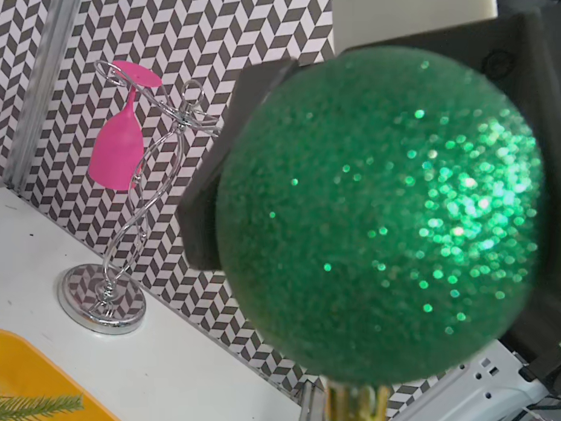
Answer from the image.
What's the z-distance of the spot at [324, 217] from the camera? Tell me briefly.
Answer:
The depth of the spot at [324, 217] is 6.9 centimeters.
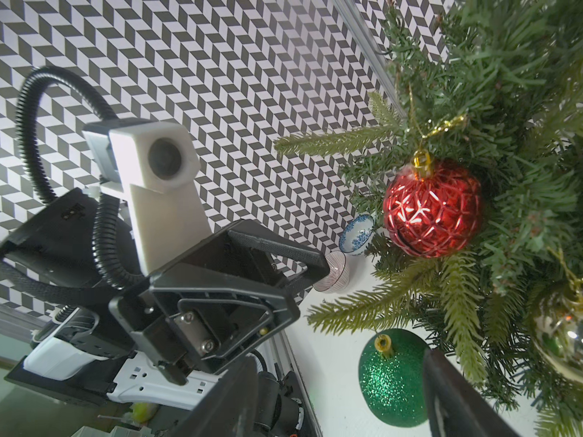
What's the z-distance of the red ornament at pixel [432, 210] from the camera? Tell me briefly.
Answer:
The depth of the red ornament at pixel [432, 210] is 12.1 centimeters.
